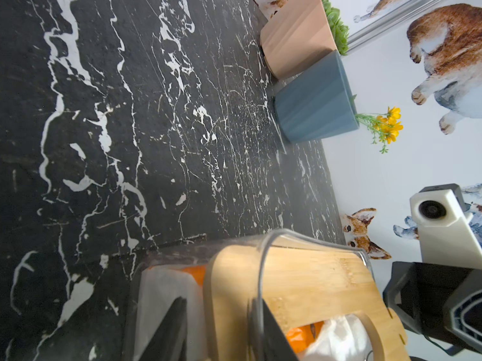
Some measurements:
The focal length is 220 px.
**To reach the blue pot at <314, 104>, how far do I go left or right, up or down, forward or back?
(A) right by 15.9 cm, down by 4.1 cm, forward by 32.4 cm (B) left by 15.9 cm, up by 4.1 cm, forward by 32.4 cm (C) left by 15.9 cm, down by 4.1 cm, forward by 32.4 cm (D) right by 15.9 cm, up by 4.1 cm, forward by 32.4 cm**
(D)

